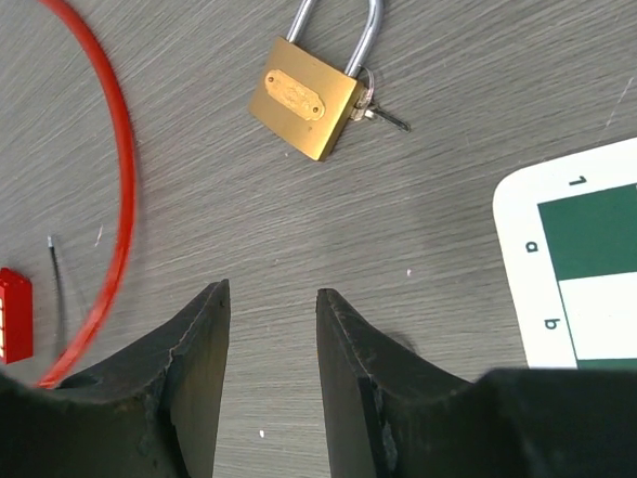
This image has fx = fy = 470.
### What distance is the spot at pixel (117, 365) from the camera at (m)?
approximately 0.080 meters

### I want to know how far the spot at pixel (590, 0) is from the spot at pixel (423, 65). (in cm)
approximately 7.5 centimeters

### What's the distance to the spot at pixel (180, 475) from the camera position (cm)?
approximately 7.7 centimeters

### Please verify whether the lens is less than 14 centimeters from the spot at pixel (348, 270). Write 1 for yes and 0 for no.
0

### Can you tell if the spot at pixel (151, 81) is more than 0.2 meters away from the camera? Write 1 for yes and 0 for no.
1

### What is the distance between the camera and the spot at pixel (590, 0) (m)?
approximately 0.210 meters

